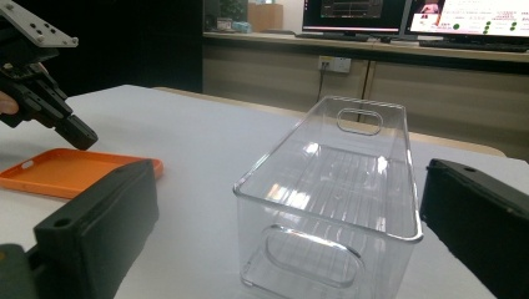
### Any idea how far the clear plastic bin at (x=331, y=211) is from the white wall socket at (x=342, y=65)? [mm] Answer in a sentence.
Measured in 3D, the distance from the clear plastic bin at (x=331, y=211) to the white wall socket at (x=342, y=65) is 1328 millimetres.

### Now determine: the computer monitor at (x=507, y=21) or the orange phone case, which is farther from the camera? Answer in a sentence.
Of the computer monitor at (x=507, y=21) and the orange phone case, the one with the larger depth is the computer monitor.

